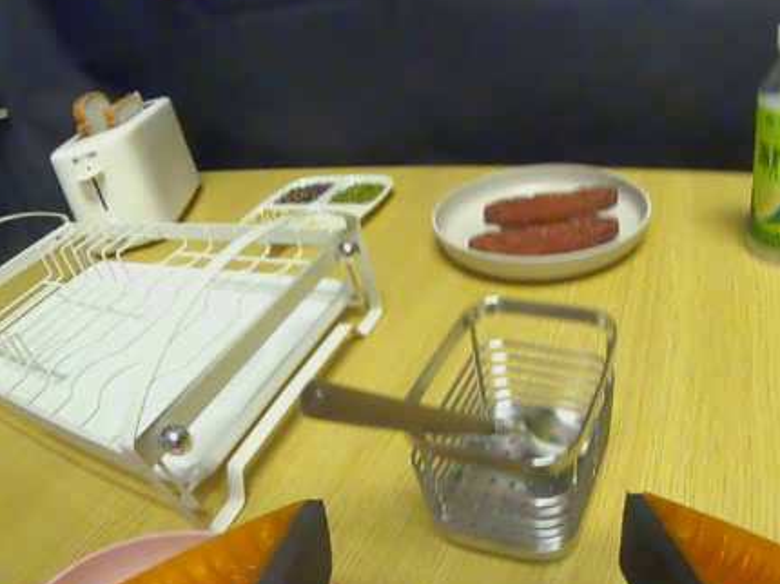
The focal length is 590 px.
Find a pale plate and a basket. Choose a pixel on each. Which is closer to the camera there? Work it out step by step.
Pale plate: at (458, 222), depth ≈ 57.1 cm
Basket: at (523, 521), depth ≈ 26.5 cm
Depths: 26.5 < 57.1
Closer: basket
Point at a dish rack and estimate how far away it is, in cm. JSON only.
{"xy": [136, 334], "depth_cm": 47.3}
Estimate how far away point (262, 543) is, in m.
0.11
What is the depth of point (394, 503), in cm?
30.6
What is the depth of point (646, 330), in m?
0.41
